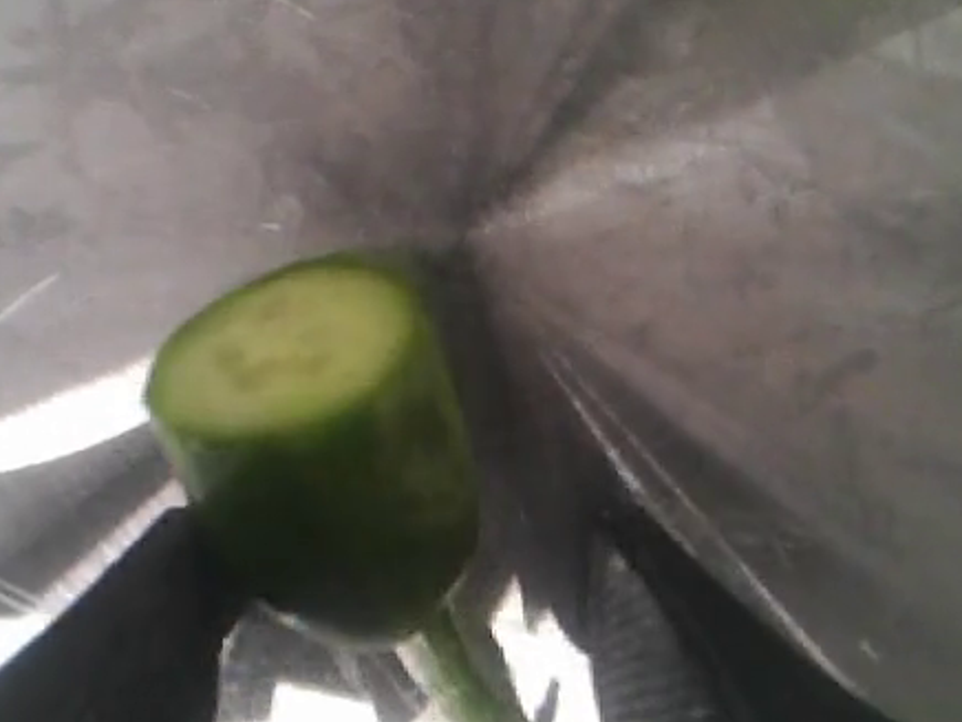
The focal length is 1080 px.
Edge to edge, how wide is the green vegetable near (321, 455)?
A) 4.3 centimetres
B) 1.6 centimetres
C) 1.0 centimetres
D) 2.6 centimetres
D)
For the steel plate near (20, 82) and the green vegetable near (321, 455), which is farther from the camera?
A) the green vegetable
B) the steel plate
B)
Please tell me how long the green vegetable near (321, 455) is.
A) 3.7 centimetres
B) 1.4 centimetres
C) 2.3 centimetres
A)
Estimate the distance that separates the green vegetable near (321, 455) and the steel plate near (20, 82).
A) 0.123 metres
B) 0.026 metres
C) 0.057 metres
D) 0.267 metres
C)
